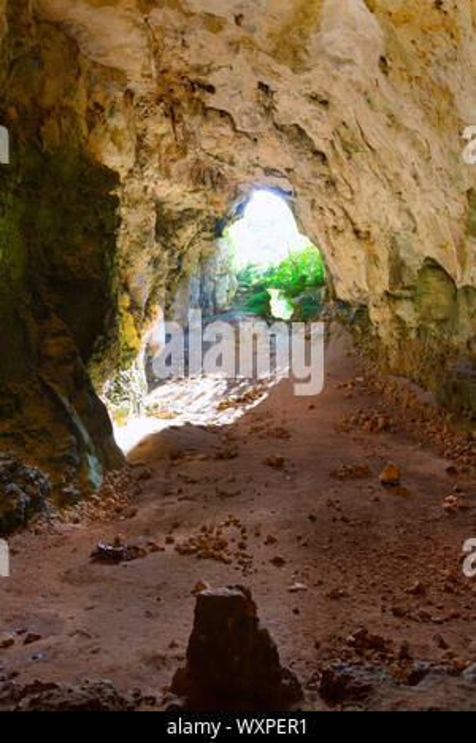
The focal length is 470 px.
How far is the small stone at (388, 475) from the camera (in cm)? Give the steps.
Opposite edges: (390, 462), (390, 486)
True size ≈ 23.8 cm
Size in pixels = 486 − 462 = 24 px
Distance = focal length × true size / size in pixels = 470 × 23.8 / 24 = 466.1 cm
